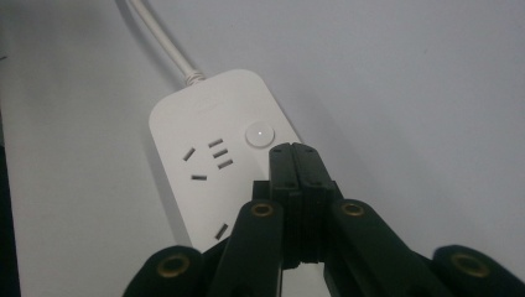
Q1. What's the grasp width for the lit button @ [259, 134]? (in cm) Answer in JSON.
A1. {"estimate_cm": 1.5}

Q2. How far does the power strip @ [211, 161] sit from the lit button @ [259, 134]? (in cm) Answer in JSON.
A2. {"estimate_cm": 2.8}

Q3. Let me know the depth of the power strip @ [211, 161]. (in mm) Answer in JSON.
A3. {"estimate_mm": 134}

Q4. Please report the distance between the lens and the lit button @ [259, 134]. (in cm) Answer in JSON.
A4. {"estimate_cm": 13.7}

